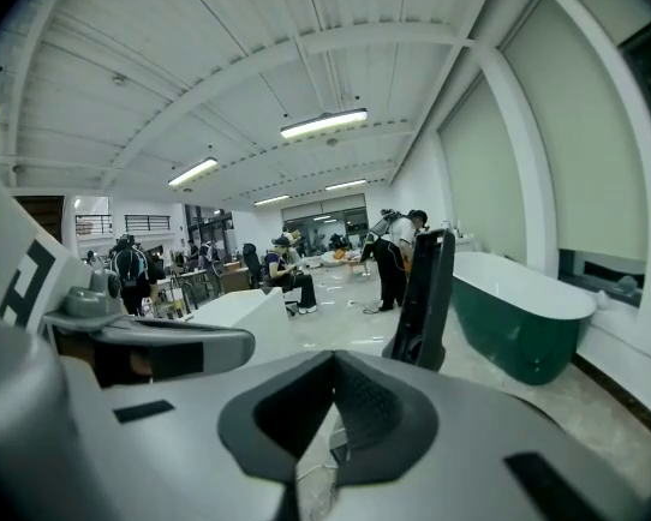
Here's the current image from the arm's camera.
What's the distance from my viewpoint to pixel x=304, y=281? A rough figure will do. 2.6 metres.
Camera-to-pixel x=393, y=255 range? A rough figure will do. 2.0 metres.
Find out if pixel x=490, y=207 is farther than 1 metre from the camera Yep.
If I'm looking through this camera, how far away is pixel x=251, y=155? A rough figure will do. 3.1 metres.
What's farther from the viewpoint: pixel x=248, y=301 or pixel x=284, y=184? Pixel x=284, y=184.
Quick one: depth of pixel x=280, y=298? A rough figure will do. 1.9 metres.
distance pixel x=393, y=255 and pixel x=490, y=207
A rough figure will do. 1.3 metres.
